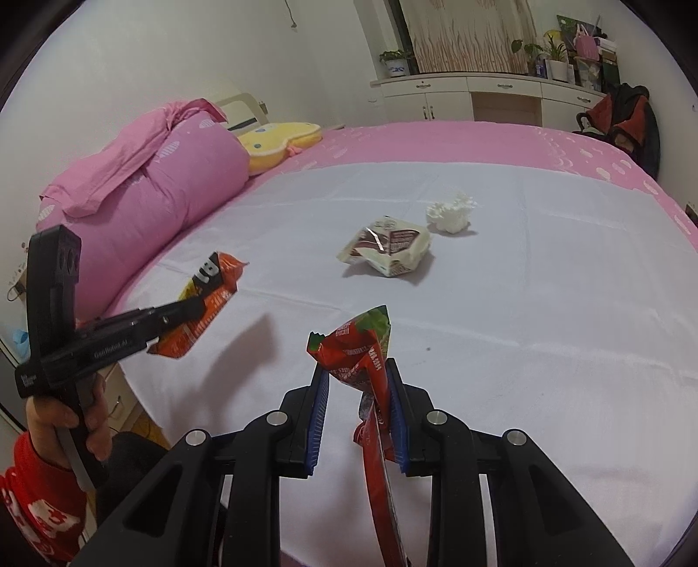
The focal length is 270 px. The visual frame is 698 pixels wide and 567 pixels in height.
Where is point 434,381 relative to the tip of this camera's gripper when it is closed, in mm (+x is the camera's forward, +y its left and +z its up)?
(78, -67, -30)

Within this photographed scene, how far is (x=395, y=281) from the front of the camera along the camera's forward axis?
30.7 centimetres

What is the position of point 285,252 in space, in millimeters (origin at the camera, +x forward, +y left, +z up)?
(432, 109, 80)

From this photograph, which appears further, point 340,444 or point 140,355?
point 140,355

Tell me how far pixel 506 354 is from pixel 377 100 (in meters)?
2.655

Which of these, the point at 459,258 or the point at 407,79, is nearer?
the point at 459,258

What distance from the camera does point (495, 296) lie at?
250 mm

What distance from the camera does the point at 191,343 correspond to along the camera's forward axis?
0.200 m

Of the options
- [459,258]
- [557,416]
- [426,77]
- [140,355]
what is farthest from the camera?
[426,77]

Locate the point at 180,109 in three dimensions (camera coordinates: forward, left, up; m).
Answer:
(0.613, 0.594, 0.669)

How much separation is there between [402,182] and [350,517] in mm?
576

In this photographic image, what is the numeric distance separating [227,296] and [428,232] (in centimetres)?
23.2

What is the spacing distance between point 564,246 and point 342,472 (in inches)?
14.53

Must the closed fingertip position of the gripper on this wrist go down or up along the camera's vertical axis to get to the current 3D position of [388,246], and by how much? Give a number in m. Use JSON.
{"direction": "up", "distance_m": 0.102}

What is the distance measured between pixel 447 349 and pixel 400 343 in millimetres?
44

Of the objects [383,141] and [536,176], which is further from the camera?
[383,141]

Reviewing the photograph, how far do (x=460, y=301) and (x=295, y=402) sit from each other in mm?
218

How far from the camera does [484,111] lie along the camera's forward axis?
5.685 ft

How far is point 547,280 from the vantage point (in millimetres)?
243

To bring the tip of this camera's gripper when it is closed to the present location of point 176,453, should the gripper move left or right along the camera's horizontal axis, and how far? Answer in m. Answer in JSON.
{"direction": "left", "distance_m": 0.051}

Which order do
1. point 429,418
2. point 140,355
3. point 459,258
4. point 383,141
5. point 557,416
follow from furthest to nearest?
1. point 383,141
2. point 140,355
3. point 459,258
4. point 557,416
5. point 429,418

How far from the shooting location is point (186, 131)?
627 millimetres

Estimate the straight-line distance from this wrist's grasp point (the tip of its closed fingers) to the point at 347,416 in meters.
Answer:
0.097

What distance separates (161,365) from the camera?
1.073 feet

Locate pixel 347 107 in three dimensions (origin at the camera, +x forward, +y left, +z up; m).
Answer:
(2.177, 0.032, 1.922)

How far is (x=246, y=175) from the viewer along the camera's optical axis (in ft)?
2.831

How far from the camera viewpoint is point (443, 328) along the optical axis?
24.4cm
